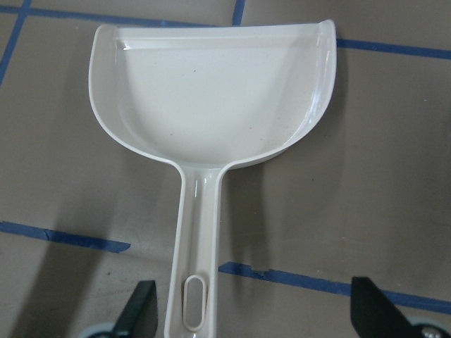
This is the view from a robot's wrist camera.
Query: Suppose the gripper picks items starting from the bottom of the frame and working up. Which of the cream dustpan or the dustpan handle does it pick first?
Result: the dustpan handle
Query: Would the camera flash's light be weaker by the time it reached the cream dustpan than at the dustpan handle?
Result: yes
